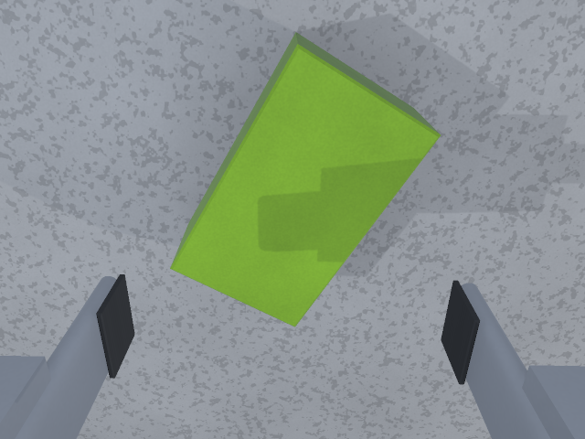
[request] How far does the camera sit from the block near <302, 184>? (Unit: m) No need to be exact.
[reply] About 0.14 meters
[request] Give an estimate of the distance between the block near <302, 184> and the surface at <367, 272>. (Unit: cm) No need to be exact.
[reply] About 7 centimeters
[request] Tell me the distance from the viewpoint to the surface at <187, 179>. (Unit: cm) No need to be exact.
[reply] About 18 centimeters
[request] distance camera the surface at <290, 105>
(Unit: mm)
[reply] About 131 millimeters
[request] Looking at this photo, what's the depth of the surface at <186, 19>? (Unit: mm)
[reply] About 153 millimeters
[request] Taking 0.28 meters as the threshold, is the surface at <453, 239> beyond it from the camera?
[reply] No
